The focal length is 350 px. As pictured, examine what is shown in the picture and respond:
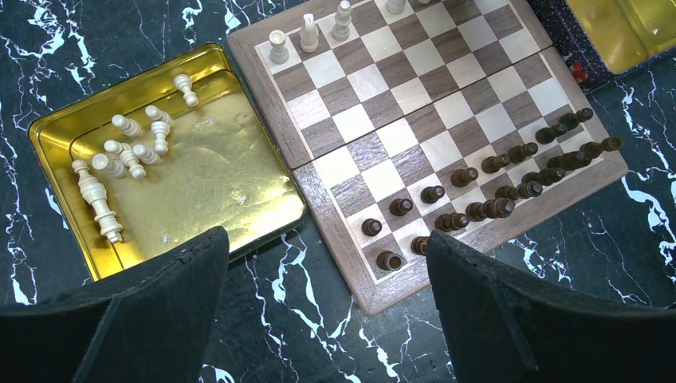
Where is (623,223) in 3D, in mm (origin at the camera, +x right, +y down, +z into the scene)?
(295, 28, 344)

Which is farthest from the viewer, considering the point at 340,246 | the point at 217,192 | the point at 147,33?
the point at 147,33

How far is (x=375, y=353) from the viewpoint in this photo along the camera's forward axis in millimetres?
311

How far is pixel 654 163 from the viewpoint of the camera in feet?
1.165

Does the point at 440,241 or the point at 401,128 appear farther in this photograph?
the point at 401,128

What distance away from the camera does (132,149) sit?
0.314 m

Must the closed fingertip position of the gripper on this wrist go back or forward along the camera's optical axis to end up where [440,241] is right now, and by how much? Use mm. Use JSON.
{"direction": "back", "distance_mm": 20}

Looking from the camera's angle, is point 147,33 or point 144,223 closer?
point 144,223

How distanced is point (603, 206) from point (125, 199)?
0.465m

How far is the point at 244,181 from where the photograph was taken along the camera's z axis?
321mm

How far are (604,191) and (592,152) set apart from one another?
61mm

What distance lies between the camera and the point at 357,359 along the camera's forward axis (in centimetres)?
31.0

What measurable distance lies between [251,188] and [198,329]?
0.215m

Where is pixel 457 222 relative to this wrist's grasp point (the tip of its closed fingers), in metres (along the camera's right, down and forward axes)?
(0.101, 0.004, 0.122)

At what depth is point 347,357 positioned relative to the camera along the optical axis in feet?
1.015

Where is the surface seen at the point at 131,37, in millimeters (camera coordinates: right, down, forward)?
(-198, -156, 338)

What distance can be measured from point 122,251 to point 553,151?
40.8 cm

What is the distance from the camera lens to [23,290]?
30.0 centimetres

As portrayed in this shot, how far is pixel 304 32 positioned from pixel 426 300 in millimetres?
264

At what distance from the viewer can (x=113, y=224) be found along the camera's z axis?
0.968 feet

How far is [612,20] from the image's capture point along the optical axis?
36.9cm

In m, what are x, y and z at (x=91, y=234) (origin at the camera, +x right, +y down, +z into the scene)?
(-0.202, 0.034, 0.287)

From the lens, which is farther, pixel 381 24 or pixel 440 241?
pixel 381 24

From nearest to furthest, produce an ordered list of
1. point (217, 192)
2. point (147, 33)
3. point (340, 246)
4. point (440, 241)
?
point (440, 241) < point (340, 246) < point (217, 192) < point (147, 33)

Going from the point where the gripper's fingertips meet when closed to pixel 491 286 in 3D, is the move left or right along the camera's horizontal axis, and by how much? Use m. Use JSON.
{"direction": "right", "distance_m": 0.043}

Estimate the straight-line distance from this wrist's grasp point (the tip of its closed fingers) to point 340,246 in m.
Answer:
0.151

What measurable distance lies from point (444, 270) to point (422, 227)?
0.605 feet
